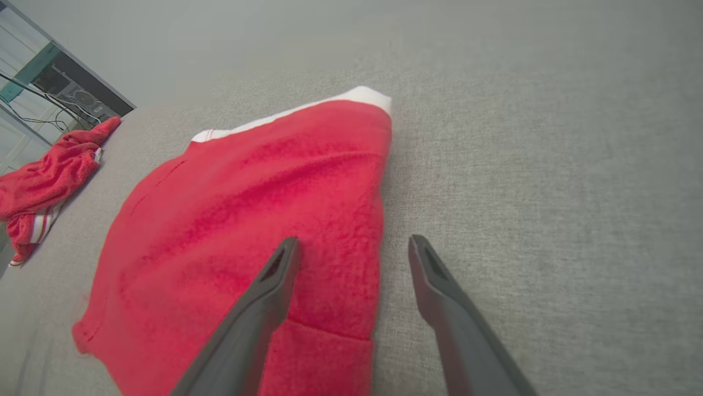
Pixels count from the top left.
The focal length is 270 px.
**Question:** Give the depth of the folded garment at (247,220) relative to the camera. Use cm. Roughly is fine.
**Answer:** 12

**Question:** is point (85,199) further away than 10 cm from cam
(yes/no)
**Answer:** Yes

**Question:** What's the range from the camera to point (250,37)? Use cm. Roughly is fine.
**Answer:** 60

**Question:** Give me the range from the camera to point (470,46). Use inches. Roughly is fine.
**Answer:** 8

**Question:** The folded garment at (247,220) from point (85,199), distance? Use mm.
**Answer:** 359

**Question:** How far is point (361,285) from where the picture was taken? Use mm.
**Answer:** 110

